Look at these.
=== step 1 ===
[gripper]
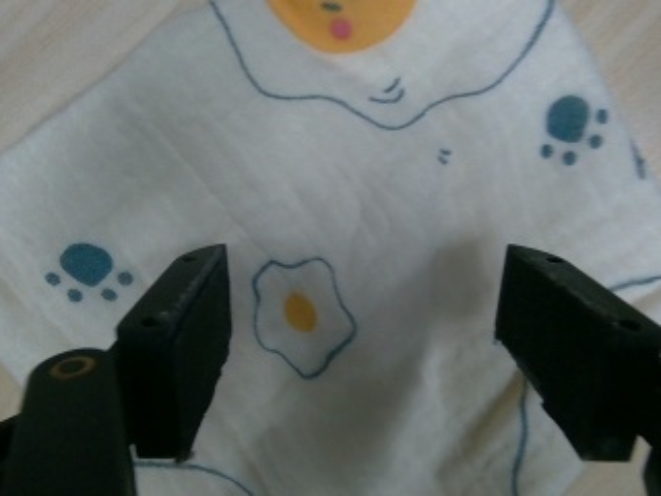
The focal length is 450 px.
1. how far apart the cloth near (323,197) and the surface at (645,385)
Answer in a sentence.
The distance is about 7.7 cm.
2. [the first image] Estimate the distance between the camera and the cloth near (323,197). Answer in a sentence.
The camera is 11.6 cm from the cloth near (323,197).
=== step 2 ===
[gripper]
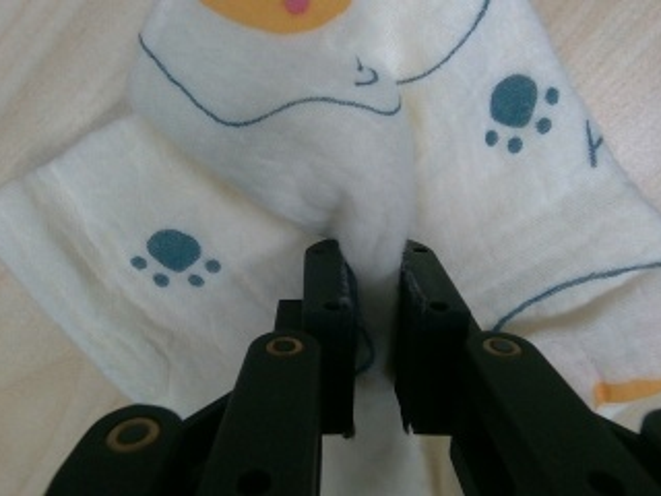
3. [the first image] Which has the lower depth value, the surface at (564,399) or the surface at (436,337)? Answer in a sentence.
The surface at (564,399) is closer to the camera.
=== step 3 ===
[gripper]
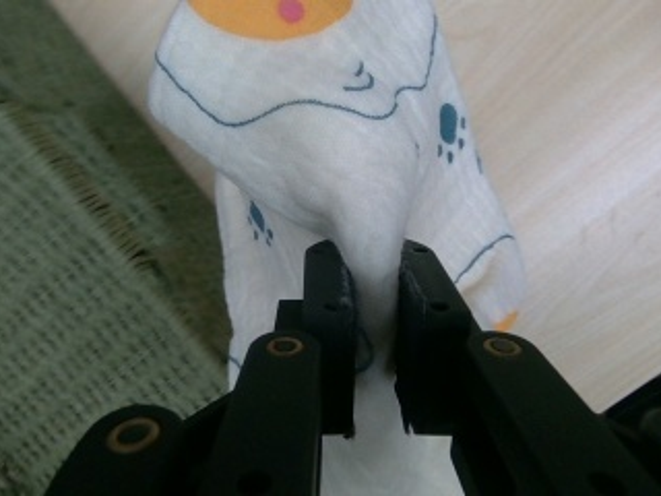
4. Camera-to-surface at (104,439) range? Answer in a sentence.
I'd estimate 5.5 cm.
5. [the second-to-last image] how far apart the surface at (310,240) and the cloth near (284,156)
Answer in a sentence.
The distance is about 1.8 cm.
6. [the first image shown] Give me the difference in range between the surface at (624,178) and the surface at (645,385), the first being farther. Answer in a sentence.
I'd say 5.2 cm.
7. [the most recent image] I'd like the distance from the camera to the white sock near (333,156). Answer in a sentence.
The depth is 8.7 cm.
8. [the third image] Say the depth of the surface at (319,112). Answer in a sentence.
I'd estimate 8.5 cm.
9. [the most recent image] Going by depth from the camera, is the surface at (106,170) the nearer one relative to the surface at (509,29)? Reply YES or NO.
YES
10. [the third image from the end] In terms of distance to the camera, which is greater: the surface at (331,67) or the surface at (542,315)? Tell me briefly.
The surface at (331,67), by depth.
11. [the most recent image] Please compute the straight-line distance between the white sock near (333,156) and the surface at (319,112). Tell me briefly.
0.9 cm
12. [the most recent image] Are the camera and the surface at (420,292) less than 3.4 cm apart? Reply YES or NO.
NO
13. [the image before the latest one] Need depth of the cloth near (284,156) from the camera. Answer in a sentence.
The cloth near (284,156) sits about 8.9 cm away.
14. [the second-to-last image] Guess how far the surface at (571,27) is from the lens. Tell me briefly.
10.4 cm, roughly.
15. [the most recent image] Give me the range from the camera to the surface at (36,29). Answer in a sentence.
I'd say 24.0 cm.
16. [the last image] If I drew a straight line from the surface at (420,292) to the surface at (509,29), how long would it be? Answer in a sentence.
It comes to 23.9 cm.
